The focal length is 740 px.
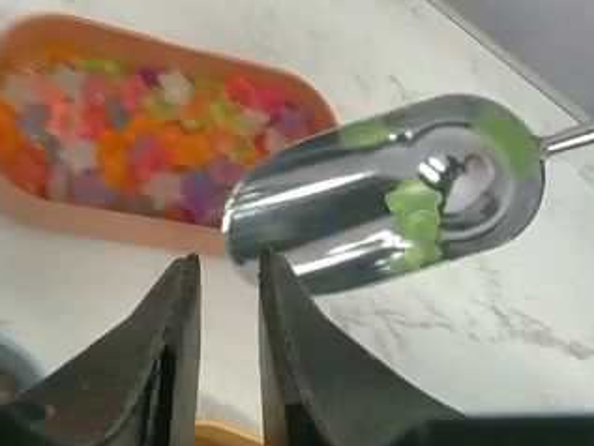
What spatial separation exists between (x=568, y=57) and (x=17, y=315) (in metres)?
0.490

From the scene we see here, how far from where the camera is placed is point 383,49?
1.669 ft

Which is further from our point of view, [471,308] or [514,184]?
[471,308]

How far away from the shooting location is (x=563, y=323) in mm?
503

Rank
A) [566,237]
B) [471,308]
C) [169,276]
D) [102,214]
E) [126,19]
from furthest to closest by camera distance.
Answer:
1. [566,237]
2. [471,308]
3. [126,19]
4. [102,214]
5. [169,276]

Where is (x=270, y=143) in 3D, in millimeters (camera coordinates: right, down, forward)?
(-15, -45, 412)

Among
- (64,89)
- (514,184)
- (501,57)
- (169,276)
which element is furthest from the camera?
(501,57)

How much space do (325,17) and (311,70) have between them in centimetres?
4.7

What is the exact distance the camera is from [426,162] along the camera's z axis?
0.869ft

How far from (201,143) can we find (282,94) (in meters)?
0.057

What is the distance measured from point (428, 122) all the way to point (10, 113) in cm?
19.7

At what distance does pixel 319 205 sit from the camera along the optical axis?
265mm

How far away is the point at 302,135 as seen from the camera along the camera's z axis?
0.418 m

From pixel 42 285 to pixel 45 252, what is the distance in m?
0.017

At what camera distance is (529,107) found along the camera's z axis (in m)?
0.563

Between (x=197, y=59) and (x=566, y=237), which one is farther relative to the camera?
(x=566, y=237)

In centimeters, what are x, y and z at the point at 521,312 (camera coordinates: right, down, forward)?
(14.3, 5.6, 48.8)

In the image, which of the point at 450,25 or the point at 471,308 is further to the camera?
the point at 450,25

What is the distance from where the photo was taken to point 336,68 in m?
0.481

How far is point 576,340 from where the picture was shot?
504 mm

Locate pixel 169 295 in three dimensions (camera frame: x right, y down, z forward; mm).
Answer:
(-21, 12, 118)

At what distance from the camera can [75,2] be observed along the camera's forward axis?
1.318ft

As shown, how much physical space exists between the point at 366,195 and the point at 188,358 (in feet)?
0.548
